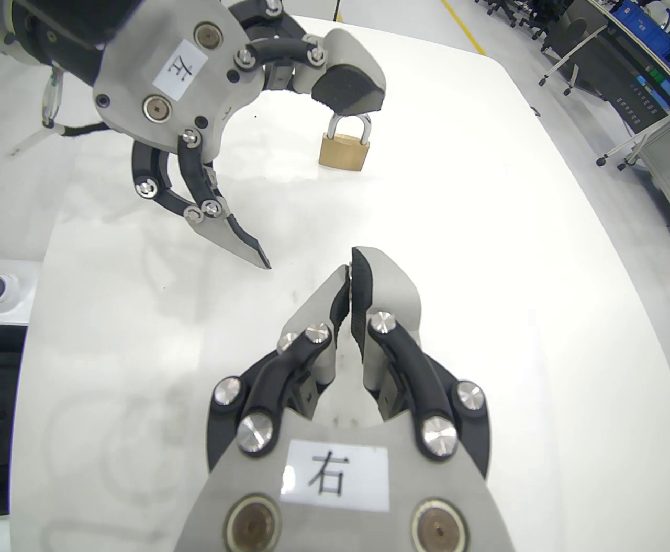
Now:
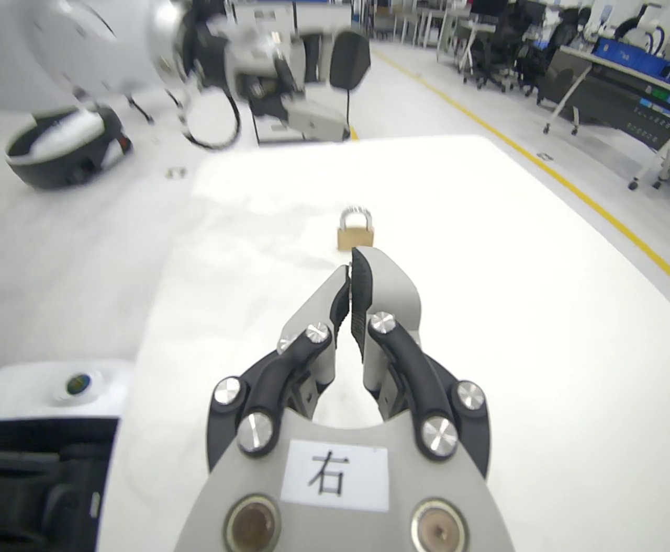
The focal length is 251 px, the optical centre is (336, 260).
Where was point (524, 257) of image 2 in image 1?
[518, 211]
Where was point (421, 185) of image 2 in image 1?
[426, 103]
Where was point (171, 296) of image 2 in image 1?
[88, 195]
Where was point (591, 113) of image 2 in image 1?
[587, 77]
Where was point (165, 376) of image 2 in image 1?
[80, 301]
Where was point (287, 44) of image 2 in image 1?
out of view
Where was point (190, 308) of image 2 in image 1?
[114, 213]
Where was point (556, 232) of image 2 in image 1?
[551, 190]
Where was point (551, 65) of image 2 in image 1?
[567, 11]
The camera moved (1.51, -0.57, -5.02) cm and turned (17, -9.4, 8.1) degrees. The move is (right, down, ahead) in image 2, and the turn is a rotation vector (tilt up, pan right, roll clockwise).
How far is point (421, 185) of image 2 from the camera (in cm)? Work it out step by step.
In image 1: (426, 103)
Lens distortion: small
With the camera's turn undone = (426, 103) rotated by (-17, 9.4, -8.1) degrees = (443, 174)
Shift in x = 443 - 421 = 22 px
Pixels from centre = 443 - 336 = 107 px
Depth = (focal length * move right - pixels from centre * move ahead) / shift = (251 * 1.51 - 107 * (-5.02)) / 22 = (379.01 - (-537.14)) / 22 = 916.15 / 22 = 41.6 cm
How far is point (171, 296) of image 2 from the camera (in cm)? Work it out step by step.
In image 1: (88, 195)
Lens distortion: too large to triangulate
Depth by eye: about 27.3 cm
